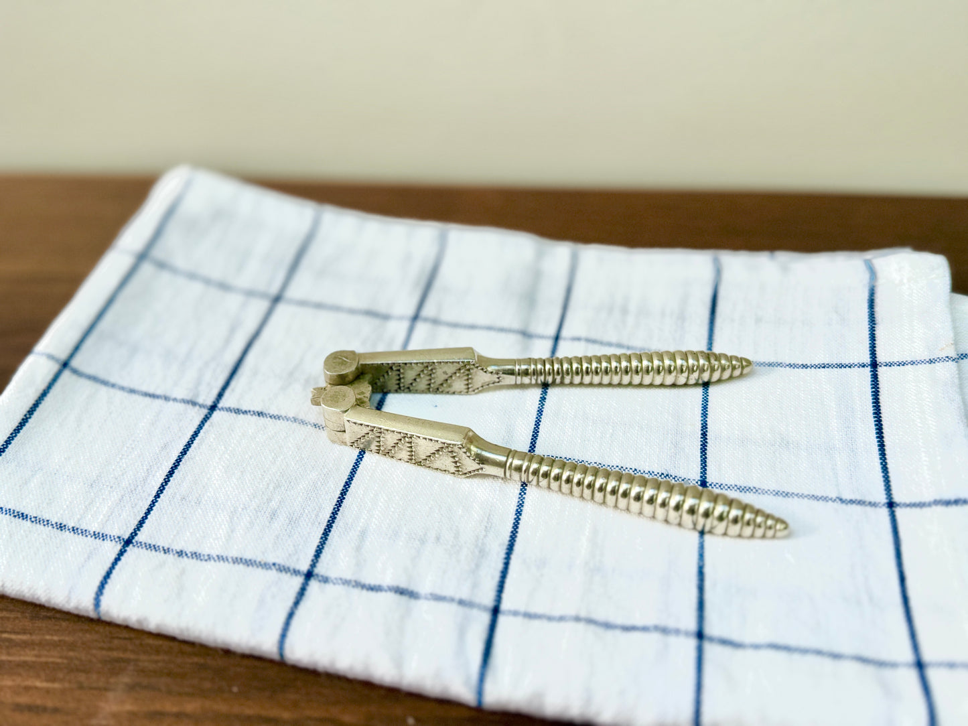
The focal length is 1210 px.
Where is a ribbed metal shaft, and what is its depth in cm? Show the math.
Position in the image: (648, 495)
Edge pixels: (506, 463), (787, 530)
Size in pixels = sqrt((787 - 506)**2 + (530 - 463)**2) = 289 px
Actual size ~ 7.7 cm
Distance from the camera = focal length * actual size / size in pixels = 1210 * 7.7 / 289 = 32.2 cm
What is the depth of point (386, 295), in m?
0.405
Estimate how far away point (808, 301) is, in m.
0.379
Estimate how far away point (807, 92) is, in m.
0.428
